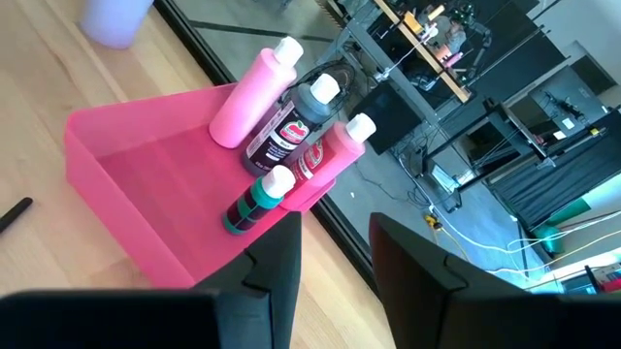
Operator: How wide should I open the fingers to get around the tall pink bottle at x=270, y=76? Report lengths in meters. Digits only.
Robot: 0.046
